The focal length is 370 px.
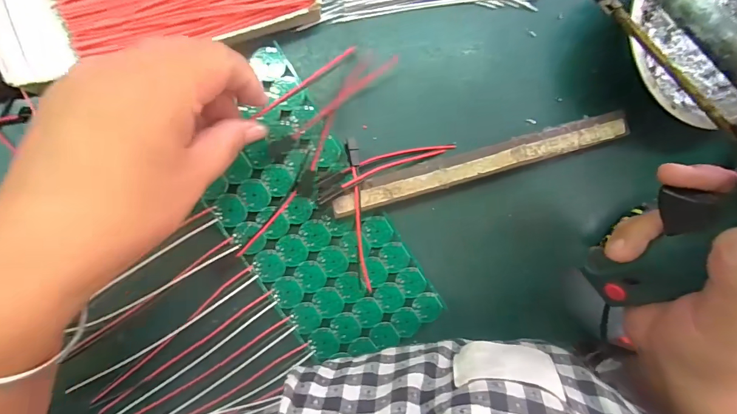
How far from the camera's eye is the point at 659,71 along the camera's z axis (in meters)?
0.261

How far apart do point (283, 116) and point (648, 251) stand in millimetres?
231

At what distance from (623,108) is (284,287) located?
0.881 feet

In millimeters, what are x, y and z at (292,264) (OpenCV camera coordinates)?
(-52, 39, 251)

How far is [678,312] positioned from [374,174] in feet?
0.590

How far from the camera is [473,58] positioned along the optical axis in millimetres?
267

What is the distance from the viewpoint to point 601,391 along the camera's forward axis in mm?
201

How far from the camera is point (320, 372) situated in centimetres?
21.6

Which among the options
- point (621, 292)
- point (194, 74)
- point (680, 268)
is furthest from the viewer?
point (621, 292)

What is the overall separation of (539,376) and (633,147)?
19.1 cm

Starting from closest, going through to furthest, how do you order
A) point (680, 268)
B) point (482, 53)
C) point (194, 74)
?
point (194, 74), point (680, 268), point (482, 53)

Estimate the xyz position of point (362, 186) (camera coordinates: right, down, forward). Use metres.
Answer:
(-0.004, -0.013, 0.238)

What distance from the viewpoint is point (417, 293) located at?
0.861 ft

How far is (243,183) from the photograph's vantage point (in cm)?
24.3

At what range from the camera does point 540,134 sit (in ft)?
0.841

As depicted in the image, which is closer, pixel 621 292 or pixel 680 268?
pixel 680 268

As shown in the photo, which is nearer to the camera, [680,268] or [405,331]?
[680,268]

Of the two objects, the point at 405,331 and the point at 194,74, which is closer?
the point at 194,74

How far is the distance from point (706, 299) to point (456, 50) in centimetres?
20.4

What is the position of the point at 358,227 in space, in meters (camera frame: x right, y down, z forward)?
(-0.006, 0.013, 0.238)

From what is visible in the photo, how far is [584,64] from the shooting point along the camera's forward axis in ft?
0.895

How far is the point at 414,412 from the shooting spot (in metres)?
0.189

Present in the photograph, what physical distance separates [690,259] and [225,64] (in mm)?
237
